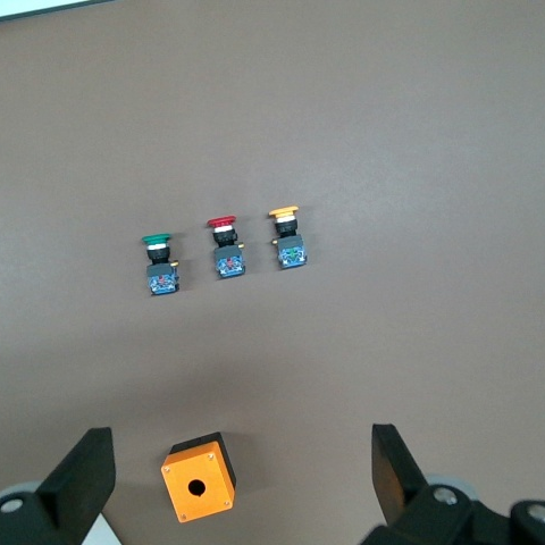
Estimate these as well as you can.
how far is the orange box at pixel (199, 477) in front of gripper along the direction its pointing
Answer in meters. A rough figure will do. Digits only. 0.37
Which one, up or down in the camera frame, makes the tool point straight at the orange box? down
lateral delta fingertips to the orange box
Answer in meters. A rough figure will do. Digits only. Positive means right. -0.08
